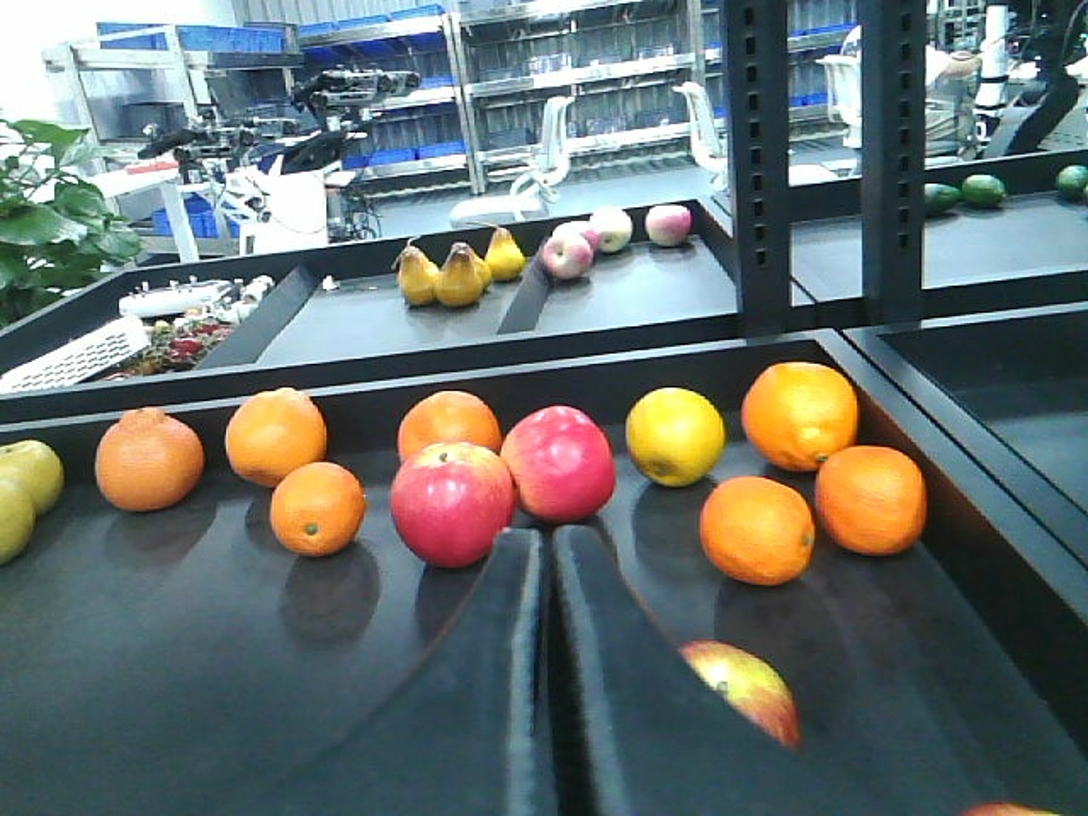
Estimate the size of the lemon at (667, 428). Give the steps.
Real size ≈ 8.4 cm
Endpoints: (638, 399), (709, 470)
Apparent size = √((709 − 638)² + (470 − 399)²) = 100 px
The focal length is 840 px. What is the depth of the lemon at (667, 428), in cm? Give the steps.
Distance = focal length × real size / apparent size = 840 × 8.4 / 100 = 70.6 cm
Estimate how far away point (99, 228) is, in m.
2.433
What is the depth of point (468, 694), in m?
0.076
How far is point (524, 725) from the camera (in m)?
0.071
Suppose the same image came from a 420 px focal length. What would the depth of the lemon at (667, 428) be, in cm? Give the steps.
Distance = focal length × real size / apparent size = 420 × 8.4 / 100 = 35.3 cm
